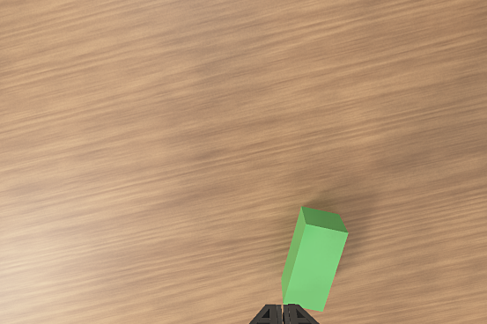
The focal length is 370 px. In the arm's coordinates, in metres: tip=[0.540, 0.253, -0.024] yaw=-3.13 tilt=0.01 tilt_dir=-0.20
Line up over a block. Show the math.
Block: at (313, 258)
Where the gripper would land: (277, 245)
Error right in the image: about 0.019 m
Error up in the image: about 0.006 m, after correcting for the viewing angle (in raw pixels, the point is below the landing spot)
Image right, in the arm's axes = (cos(yaw), sin(yaw)) = (cos(-3.13), sin(-3.13)) = (-1.000, -0.012)
Image up, in the arm's axes = (-sin(yaw), cos(yaw)) = (0.012, -1.000)
Move = error right * image right + error up * image up = 0.019 * (-1.000, -0.012) + 0.006 * (0.012, -1.000) = (-0.019, -0.006) m
Target = tip + move = (0.540, 0.253) + (-0.019, -0.006) = (0.521, 0.247) m
Distance to move = sqrt((-0.019)^2 + (-0.006)^2) = 0.01992 m
Lined up before the move (within 0.02 m)? 0.01992 < 0.02, so yes
